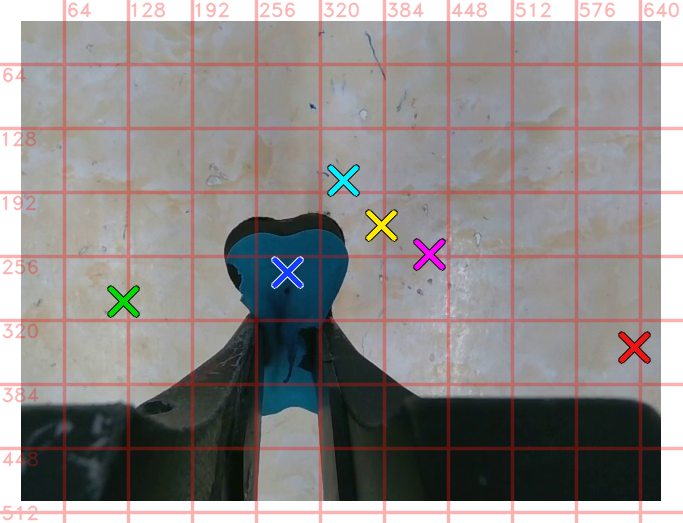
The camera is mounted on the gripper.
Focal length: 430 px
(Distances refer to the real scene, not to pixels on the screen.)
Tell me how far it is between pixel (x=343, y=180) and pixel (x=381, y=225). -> Roughly 3.0 centimetres.
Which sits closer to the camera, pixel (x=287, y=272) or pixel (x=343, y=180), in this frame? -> Pixel (x=287, y=272).
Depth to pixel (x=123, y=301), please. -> Roughly 23.3 centimetres.
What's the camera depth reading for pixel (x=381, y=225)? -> Roughly 22.6 centimetres.
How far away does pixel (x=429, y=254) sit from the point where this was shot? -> Roughly 22.7 centimetres.
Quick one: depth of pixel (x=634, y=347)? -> Roughly 23.0 centimetres.
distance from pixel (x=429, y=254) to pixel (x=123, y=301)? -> Roughly 17.0 centimetres.
